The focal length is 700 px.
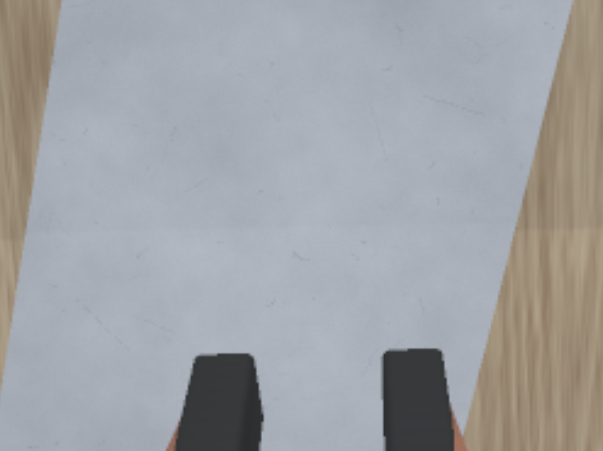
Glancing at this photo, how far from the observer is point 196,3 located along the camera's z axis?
30.0cm

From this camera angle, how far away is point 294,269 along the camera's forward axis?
1.041 feet

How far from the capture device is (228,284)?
0.320 metres

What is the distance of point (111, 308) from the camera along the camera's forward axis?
12.77 inches

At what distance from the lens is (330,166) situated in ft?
1.014
